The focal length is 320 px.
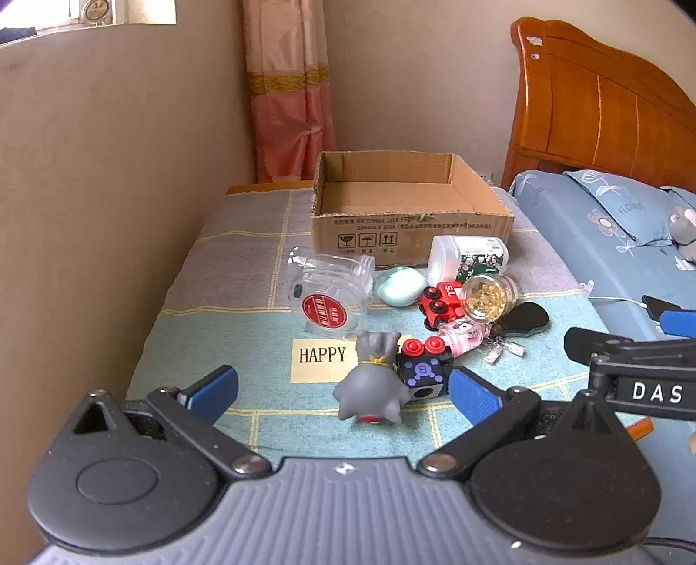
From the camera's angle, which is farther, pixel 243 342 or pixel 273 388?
pixel 243 342

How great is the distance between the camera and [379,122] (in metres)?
1.090

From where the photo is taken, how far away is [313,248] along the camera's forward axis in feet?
1.236

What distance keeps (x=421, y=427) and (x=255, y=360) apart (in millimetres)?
167

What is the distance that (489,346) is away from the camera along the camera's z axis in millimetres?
308

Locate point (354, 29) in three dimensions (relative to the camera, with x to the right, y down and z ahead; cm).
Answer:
(3.8, -91.2, 85.1)

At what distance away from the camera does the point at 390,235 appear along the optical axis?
14.48 inches

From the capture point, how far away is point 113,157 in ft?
1.000

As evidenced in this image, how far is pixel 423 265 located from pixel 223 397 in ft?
1.067

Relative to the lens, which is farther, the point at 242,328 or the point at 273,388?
the point at 242,328

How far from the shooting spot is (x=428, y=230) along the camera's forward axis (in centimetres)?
36.5

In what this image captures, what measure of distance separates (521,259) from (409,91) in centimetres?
90.3

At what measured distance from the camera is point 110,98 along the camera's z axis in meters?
0.270

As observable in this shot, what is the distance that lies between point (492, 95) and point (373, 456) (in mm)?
1277

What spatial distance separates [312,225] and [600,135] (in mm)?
1269

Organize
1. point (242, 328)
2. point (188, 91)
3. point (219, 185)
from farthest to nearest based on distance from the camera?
point (219, 185) > point (188, 91) > point (242, 328)

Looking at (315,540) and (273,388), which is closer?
(315,540)

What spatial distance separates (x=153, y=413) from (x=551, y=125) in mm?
1287

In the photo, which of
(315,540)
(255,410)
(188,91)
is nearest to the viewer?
(315,540)

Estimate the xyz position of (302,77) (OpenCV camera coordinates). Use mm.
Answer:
(-108, -558, 703)

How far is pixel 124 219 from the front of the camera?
1.144 ft

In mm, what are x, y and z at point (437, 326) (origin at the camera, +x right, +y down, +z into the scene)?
(95, 35, 318)

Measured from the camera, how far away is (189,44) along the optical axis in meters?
0.419
